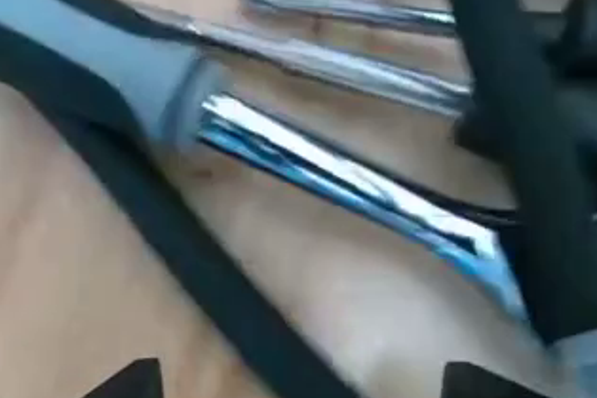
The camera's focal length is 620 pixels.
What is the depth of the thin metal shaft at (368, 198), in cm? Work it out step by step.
Real size: about 7.2 cm
Endpoints: (204, 107), (513, 279)
Apparent size = sqrt((513 - 204)^2 + (279 - 107)^2) = 354 px
Depth = focal length * real size / apparent size = 620 * 7.2 / 354 = 12.6 cm
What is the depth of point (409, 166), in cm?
14.3
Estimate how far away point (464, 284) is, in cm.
14.0
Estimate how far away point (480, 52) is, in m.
0.117
